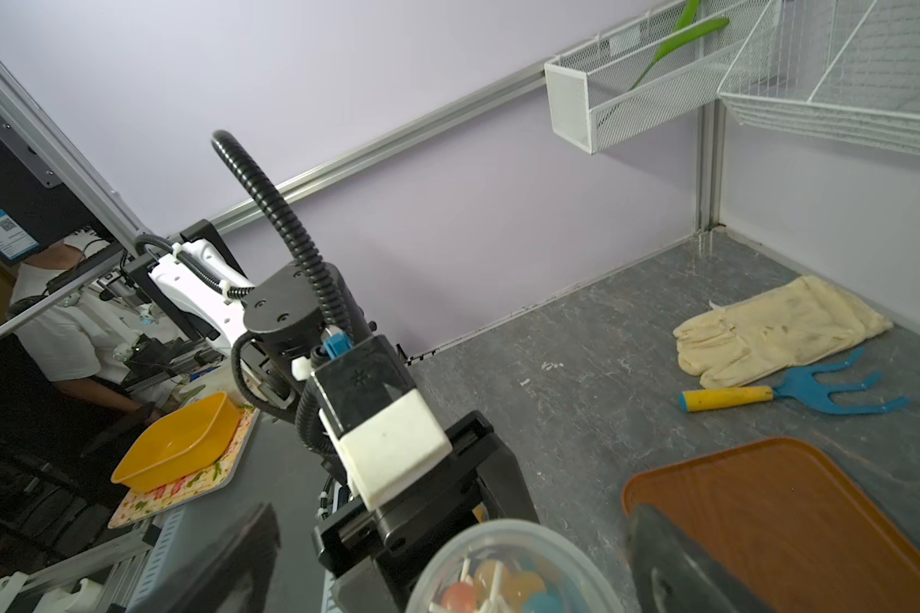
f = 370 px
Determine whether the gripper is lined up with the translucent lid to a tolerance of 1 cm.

no

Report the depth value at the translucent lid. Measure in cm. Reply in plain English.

The estimated depth of the translucent lid from the camera is 10.6 cm.

